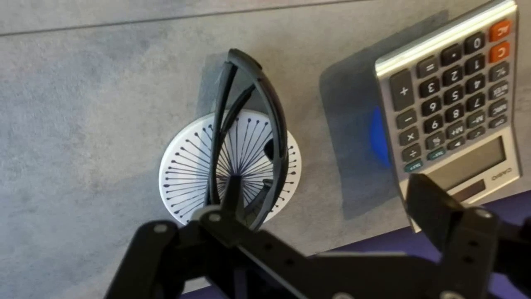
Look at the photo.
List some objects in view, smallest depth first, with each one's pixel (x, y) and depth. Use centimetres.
1. silver calculator: [447, 101], 20.1 cm
2. white round coaster: [184, 169], 21.0 cm
3. black glasses: [250, 198], 23.4 cm
4. blue plastic object: [378, 140], 24.0 cm

